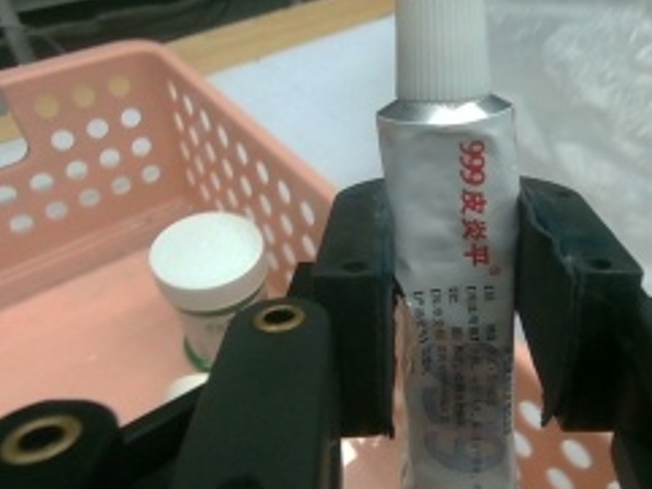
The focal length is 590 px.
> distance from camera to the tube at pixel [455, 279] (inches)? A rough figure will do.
4
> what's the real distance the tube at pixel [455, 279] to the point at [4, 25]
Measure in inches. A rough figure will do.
65
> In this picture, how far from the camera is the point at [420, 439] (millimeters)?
106
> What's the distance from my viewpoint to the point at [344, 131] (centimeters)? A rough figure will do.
37
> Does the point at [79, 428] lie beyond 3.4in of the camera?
No.
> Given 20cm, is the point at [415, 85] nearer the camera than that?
Yes.
